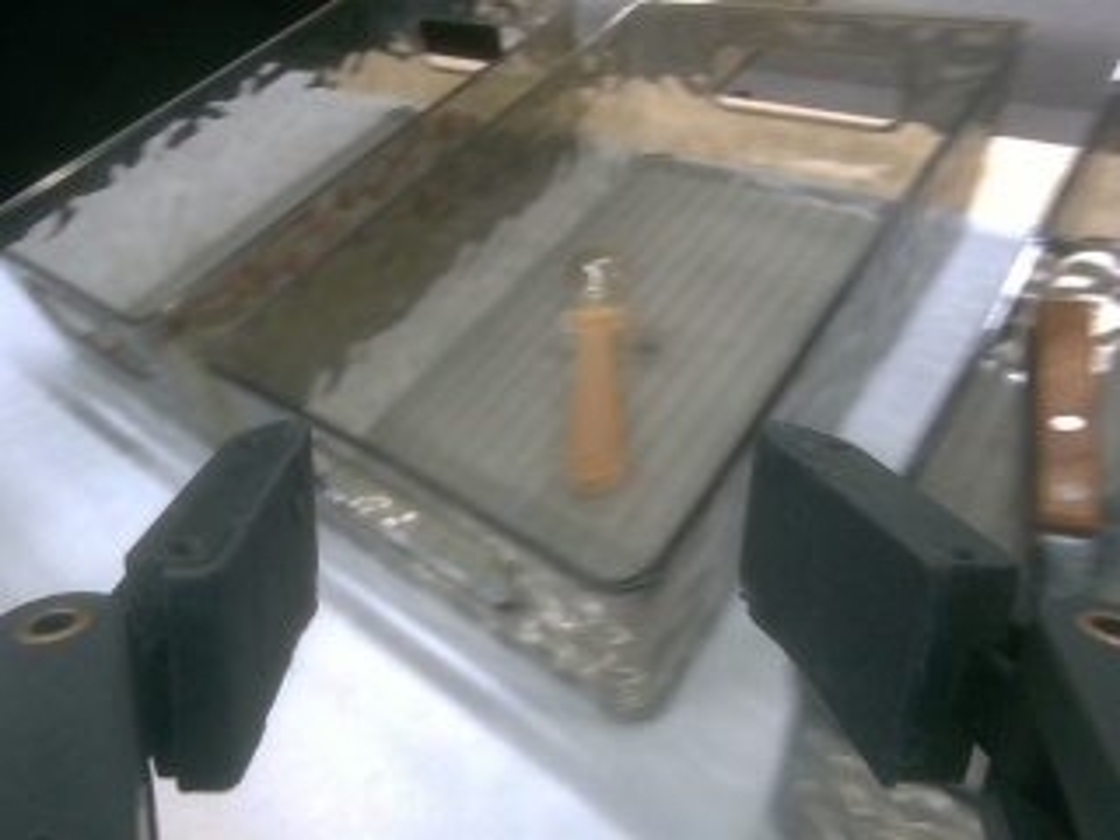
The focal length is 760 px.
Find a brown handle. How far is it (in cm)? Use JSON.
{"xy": [1065, 386], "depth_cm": 23.6}
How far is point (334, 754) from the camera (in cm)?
22.1
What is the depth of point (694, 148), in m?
0.376
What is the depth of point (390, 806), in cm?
20.8
